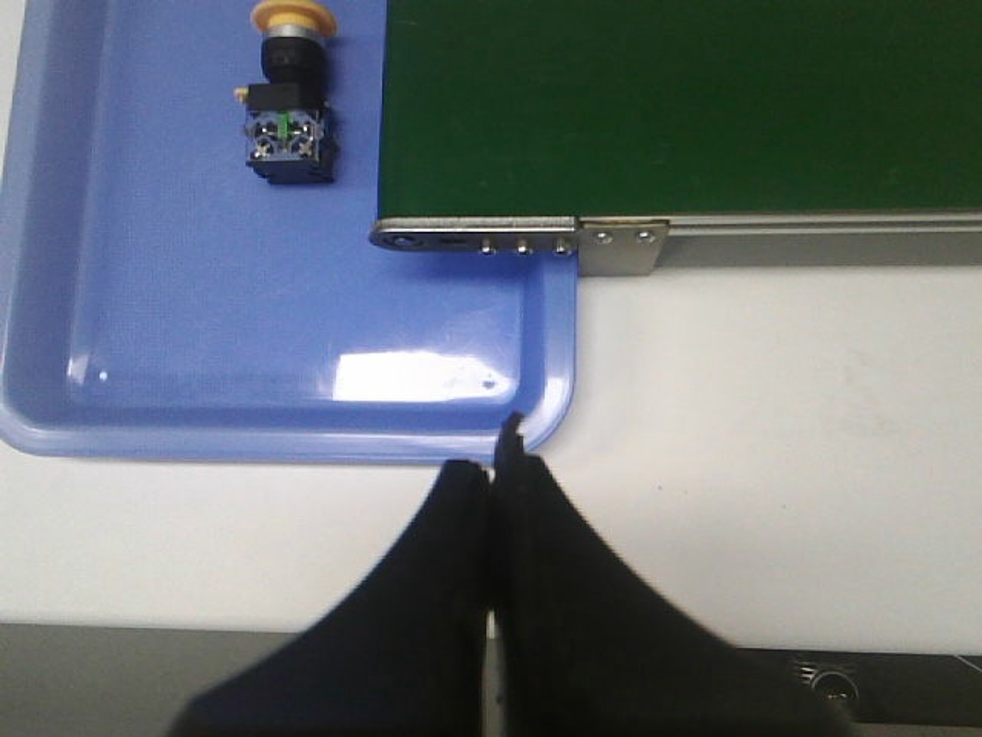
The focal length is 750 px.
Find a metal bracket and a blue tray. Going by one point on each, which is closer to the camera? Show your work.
Metal bracket: at (616, 246), depth ≈ 29.6 cm
Blue tray: at (195, 310), depth ≈ 35.2 cm
Depths: 29.6 < 35.2
Answer: metal bracket
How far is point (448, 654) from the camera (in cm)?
6.8
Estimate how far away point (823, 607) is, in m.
0.303
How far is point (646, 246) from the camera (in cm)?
29.5
